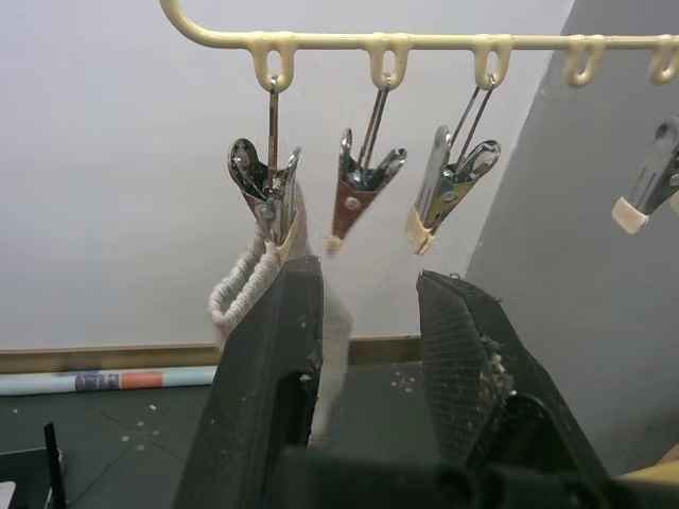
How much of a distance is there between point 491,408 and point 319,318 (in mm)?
32

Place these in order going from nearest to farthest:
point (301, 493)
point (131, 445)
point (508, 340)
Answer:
point (301, 493) → point (508, 340) → point (131, 445)

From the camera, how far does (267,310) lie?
0.242 feet

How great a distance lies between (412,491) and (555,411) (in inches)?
1.09

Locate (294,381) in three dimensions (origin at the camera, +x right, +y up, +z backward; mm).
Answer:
(-7, -19, -63)

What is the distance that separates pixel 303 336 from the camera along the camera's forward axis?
0.227ft

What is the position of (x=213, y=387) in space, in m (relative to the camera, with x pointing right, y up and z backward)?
(-0.020, -0.020, -0.064)

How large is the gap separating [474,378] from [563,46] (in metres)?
0.18

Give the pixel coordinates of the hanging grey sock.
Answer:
(265, 280)

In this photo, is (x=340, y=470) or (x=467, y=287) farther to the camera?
(x=467, y=287)

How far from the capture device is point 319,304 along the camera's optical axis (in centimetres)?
7.9

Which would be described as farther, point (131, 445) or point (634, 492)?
point (131, 445)

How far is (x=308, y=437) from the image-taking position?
0.07 metres

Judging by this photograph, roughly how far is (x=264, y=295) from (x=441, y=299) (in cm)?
3.7

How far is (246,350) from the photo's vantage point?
67mm

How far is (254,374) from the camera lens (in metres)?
0.06

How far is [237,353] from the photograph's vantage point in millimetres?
68

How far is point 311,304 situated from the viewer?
7.6cm
